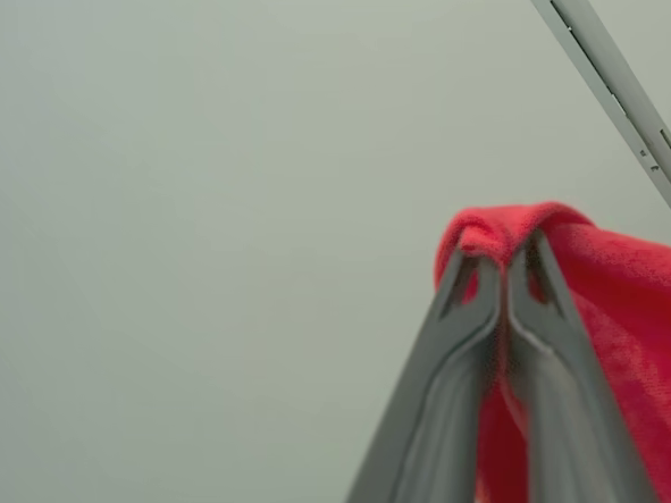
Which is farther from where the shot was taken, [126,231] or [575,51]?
[575,51]

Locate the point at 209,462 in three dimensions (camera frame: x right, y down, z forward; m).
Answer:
(-0.103, 0.181, 0.534)

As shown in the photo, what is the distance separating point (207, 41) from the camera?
1.744 ft

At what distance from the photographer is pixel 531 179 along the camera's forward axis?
2.088 ft

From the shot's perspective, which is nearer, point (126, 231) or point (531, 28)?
point (126, 231)

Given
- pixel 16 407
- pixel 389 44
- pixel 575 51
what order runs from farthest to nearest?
pixel 575 51 → pixel 389 44 → pixel 16 407

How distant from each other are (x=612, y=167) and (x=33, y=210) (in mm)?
627

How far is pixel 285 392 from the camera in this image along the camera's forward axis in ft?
1.813

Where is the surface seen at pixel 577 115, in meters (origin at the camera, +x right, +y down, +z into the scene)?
(0.311, -0.179, 0.659)

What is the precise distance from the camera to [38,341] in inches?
19.58

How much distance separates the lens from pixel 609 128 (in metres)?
0.672

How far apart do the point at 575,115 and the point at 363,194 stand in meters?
0.312

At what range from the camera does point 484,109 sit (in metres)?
0.618

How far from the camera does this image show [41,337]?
0.498 m

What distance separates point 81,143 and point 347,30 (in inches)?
10.37

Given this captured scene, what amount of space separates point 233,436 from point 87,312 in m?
0.160

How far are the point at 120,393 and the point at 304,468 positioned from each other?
0.174 m

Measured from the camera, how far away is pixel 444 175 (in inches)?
23.73

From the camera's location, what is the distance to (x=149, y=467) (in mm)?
520

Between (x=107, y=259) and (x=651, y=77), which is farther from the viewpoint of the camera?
(x=651, y=77)

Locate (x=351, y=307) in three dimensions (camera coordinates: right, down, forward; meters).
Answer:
(0.018, 0.054, 0.571)

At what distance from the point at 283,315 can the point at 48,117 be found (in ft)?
0.821

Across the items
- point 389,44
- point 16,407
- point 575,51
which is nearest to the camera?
point 16,407
